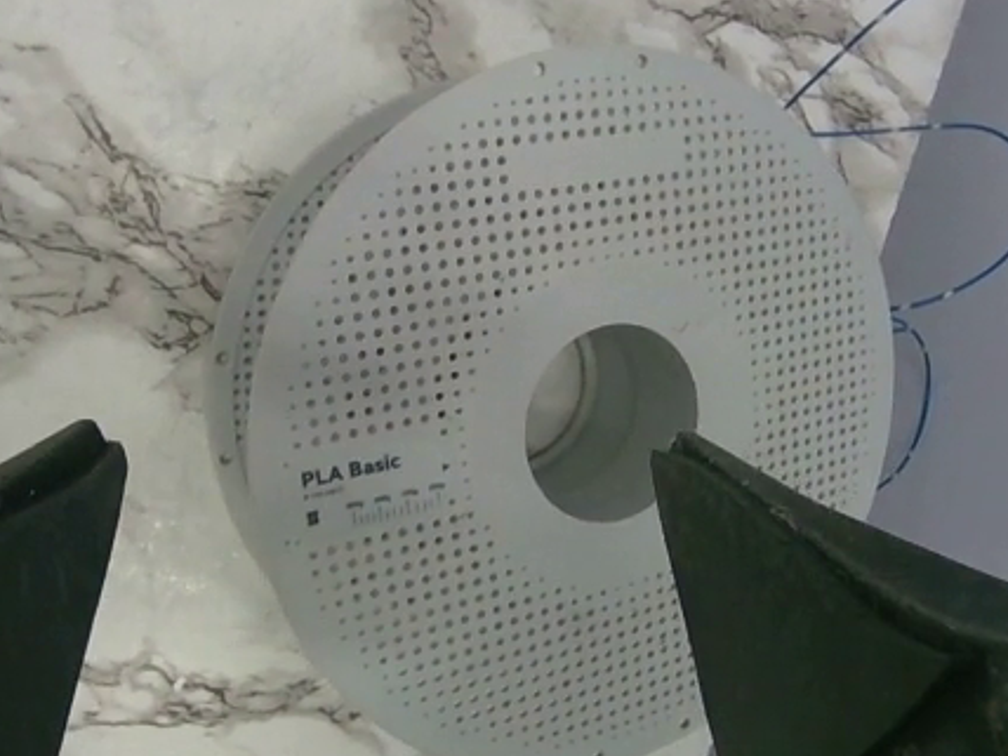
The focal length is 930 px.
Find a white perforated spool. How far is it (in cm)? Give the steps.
Pixel: (571, 194)
Opposite edges: (319, 665), (774, 107)
Apparent size = √((774 - 319)² + (665 - 107)²) = 720 px
True size ≈ 19.2 cm
Distance = focal length × true size / apparent size = 930 × 19.2 / 720 = 24.8 cm
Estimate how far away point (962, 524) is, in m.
0.346
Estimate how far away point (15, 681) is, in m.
0.111
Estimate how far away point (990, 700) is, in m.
0.061
